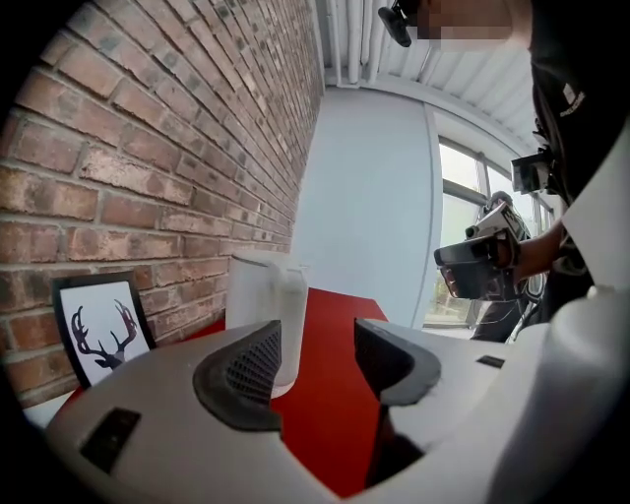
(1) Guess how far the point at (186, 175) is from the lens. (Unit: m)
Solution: about 0.240 m
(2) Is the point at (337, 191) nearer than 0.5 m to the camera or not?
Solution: no
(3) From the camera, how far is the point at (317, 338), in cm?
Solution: about 45.2 cm
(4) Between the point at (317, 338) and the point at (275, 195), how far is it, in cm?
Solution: about 64.8 cm
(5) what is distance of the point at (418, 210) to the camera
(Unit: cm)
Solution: about 98.6 cm
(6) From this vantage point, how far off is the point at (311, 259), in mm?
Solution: about 1067 mm
